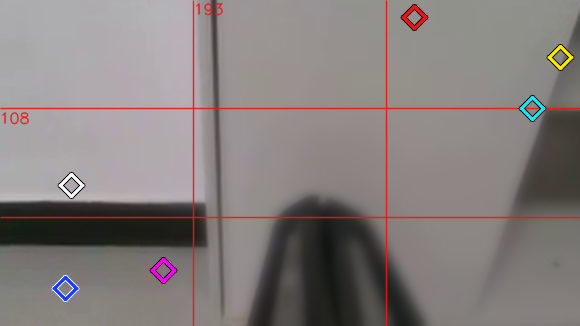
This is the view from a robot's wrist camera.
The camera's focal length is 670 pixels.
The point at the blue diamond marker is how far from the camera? roughly 70.2 cm
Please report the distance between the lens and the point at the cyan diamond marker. roughly 43.8 cm
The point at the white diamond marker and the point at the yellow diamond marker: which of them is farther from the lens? the point at the white diamond marker
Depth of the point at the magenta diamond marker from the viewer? roughly 72.9 cm
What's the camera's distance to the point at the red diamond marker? roughly 39.8 cm
